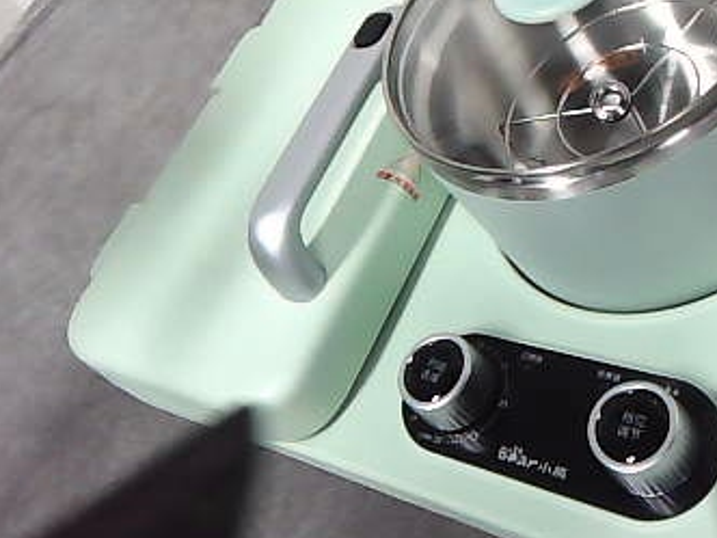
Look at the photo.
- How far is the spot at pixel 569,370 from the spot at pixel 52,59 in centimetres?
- about 66.2cm
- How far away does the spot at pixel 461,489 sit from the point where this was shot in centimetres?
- about 36.8cm
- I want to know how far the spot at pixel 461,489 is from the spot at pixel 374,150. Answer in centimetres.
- about 15.2cm
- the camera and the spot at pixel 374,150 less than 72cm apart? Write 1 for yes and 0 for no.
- 1
